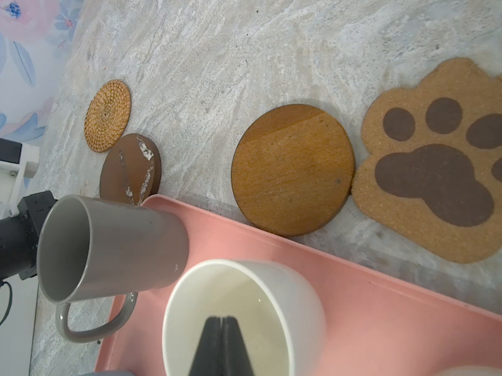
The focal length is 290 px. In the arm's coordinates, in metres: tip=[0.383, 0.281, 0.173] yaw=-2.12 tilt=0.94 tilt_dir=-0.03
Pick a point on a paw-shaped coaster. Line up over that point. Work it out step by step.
Paw-shaped coaster: at (474, 160)
Going straight down, the gripper lands at: (282, 311)
Gap right in the picture ≈ 0.098 m
Gap up in the picture ≈ 0.079 m
Picture right, in the arm's axes = (cos(yaw), sin(yaw)) = (cos(-2.12), sin(-2.12)) = (-0.522, -0.853)
Picture up, in the arm's axes = (-sin(yaw), cos(yaw)) = (0.853, -0.522)
Move = gap right × picture right + gap up × picture up = 0.098 × (-0.522, -0.853) + 0.079 × (0.853, -0.522) = (0.016, -0.125) m
New position = tip + move = (0.383, 0.281) + (0.016, -0.125) = (0.399, 0.156) m
Distance to move = √(0.016² + (-0.125)²) = 0.126 m
Lined up before the move (within 0.02 m)? 0.126 ≥ 0.02, so no
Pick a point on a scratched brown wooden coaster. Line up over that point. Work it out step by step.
Scratched brown wooden coaster: at (291, 167)
Going straight down, the gripper lands at: (282, 311)
Gap right in the picture ≈ -0.020 m (measured parallel to the ground, though from here the point appears right of the landing spot)
Gap up in the picture ≈ 0.096 m
Picture right, in the arm's axes = (cos(yaw), sin(yaw)) = (cos(-2.12), sin(-2.12)) = (-0.522, -0.853)
Picture up, in the arm's axes = (-sin(yaw), cos(yaw)) = (0.853, -0.522)
Move = gap right × picture right + gap up × picture up = -0.020 × (-0.522, -0.853) + 0.096 × (0.853, -0.522) = (0.092, -0.033) m
New position = tip + move = (0.383, 0.281) + (0.092, -0.033) = (0.475, 0.248) m
Distance to move = √(0.092² + (-0.033)²) = 0.098 m
Lined up before the move (within 0.02 m)? 0.098 ≥ 0.02, so no
